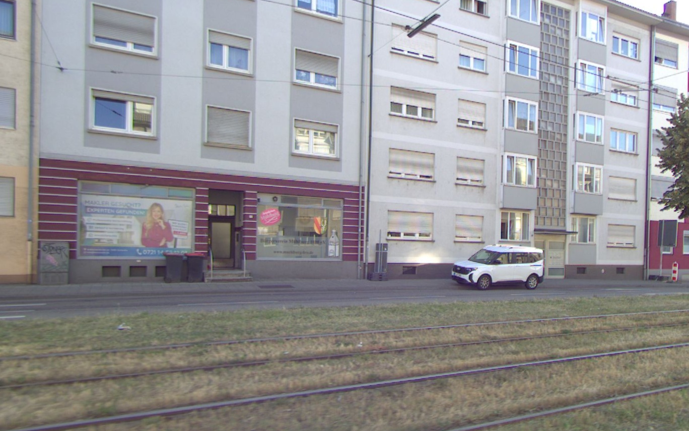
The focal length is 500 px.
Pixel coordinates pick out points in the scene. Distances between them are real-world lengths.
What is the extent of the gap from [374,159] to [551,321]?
1389 cm

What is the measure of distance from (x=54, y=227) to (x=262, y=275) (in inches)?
284

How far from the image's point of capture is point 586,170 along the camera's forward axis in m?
28.6

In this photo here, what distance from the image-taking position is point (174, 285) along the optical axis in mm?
17898

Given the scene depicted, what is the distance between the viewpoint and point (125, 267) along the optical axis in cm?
1846

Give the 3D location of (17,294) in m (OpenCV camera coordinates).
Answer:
(-9.48, 2.25, 15.34)

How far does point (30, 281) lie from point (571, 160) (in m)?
25.5

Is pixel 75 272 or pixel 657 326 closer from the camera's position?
pixel 657 326

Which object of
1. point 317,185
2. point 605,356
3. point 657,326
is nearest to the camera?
point 605,356

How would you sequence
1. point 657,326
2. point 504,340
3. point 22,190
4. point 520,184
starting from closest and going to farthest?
point 504,340, point 657,326, point 22,190, point 520,184

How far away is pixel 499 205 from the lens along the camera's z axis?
2537 centimetres

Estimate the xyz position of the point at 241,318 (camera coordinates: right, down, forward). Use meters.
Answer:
(-2.02, 1.96, 9.96)

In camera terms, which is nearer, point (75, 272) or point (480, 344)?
point (480, 344)

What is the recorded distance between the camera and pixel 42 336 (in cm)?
817

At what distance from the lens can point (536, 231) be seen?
26.3 m

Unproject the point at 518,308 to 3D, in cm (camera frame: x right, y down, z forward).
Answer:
(418, 215, 1151)

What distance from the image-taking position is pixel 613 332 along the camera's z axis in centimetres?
856

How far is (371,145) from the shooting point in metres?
22.7

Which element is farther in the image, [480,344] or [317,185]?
[317,185]

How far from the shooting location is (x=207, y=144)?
65.0 feet

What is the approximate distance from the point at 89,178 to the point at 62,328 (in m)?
10.6

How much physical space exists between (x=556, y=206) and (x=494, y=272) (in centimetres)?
887

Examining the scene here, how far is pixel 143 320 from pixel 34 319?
2058 millimetres
